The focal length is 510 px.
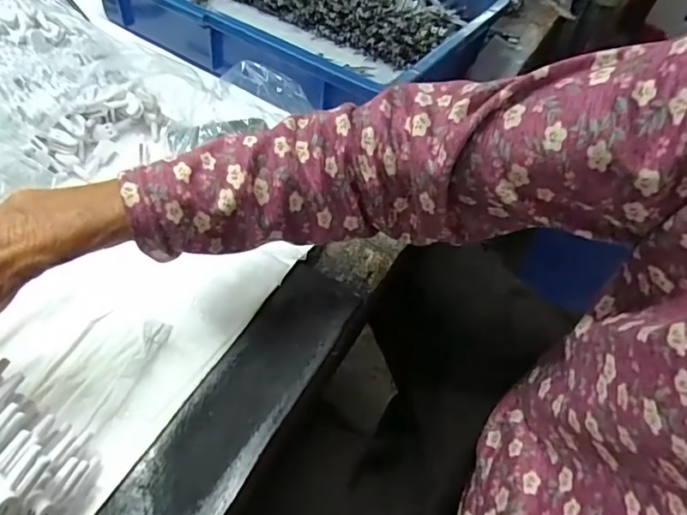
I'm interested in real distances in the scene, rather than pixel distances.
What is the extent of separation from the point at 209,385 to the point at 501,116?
226 millimetres

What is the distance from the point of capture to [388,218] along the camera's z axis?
315 mm

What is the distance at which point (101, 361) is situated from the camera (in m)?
0.319

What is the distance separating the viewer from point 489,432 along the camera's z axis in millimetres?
370

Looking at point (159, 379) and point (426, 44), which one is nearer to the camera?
point (159, 379)

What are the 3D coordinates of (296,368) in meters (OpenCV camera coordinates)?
(-0.032, 0.071, 0.339)

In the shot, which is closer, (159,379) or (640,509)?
(640,509)

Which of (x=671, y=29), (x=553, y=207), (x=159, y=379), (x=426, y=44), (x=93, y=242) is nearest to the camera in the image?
(x=93, y=242)

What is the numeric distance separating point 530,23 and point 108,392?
73.2 cm

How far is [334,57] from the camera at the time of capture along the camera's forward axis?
60.6cm

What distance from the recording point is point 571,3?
0.778m

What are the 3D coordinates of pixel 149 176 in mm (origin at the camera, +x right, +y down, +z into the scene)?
(-102, -43, 260)

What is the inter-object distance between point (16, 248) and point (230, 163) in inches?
4.41

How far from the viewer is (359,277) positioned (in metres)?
0.402

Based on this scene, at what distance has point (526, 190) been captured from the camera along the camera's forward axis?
0.869 feet

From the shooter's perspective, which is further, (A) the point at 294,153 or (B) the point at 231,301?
(B) the point at 231,301

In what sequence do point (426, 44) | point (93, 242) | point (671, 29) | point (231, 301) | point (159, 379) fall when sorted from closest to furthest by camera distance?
1. point (93, 242)
2. point (159, 379)
3. point (231, 301)
4. point (426, 44)
5. point (671, 29)

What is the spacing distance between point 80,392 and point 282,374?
0.404 ft

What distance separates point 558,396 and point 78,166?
0.407m

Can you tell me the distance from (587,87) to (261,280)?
233 mm

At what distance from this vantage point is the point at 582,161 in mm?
239

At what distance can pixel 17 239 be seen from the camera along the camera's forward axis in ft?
0.749

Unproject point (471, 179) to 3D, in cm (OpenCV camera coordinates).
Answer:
(6.5, -4.1, 27.1)
